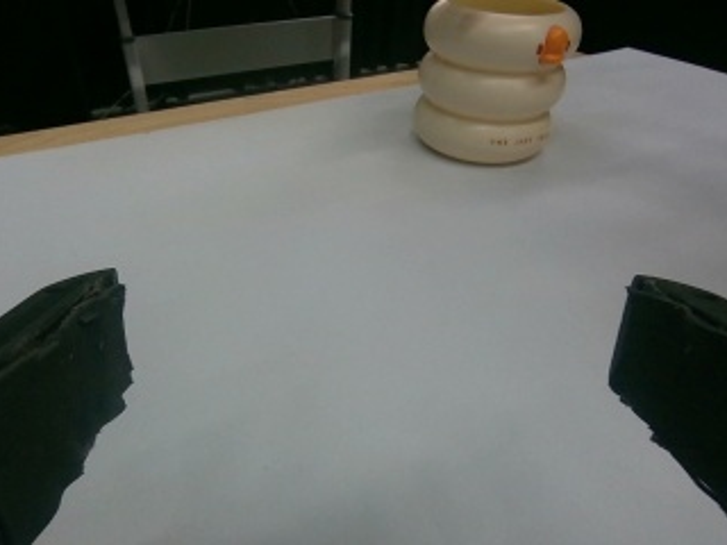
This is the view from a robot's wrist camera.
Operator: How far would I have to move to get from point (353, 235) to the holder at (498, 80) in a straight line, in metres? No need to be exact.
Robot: About 0.14 m
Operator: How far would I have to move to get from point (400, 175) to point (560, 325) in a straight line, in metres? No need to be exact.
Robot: About 0.16 m
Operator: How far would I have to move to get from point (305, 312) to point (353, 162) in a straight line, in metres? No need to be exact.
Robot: About 0.16 m
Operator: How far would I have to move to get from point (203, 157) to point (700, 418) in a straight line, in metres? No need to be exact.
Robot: About 0.34 m
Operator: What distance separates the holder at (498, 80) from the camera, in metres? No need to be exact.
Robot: About 0.33 m
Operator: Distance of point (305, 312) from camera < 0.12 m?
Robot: No
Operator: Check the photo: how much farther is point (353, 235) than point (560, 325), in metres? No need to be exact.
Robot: About 0.05 m
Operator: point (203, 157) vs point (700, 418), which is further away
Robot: Point (203, 157)
